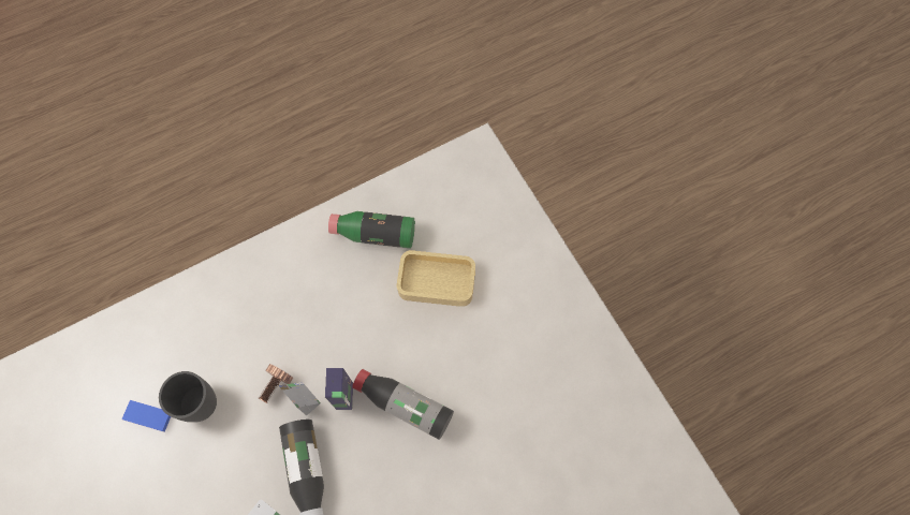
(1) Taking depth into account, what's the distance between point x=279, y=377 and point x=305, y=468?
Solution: 13.1 centimeters
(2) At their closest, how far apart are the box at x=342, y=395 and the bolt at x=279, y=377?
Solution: 6.0 centimeters
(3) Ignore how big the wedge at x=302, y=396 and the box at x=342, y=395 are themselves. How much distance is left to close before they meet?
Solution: 2.3 centimeters
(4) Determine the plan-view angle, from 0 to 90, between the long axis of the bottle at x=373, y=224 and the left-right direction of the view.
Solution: 7 deg
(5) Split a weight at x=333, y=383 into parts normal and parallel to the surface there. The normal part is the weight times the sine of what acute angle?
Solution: 90 deg
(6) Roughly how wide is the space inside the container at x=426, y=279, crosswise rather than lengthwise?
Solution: 5.8 centimeters
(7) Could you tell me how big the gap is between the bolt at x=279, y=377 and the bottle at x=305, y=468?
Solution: 4.0 centimeters
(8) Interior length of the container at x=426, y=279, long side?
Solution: 9.9 centimeters
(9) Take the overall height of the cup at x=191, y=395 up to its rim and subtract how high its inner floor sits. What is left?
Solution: 6.4 centimeters
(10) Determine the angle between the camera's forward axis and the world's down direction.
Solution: 21 deg
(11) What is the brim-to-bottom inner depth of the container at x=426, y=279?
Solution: 2.1 centimeters
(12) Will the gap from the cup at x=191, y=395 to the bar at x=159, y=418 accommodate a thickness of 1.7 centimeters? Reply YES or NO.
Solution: NO
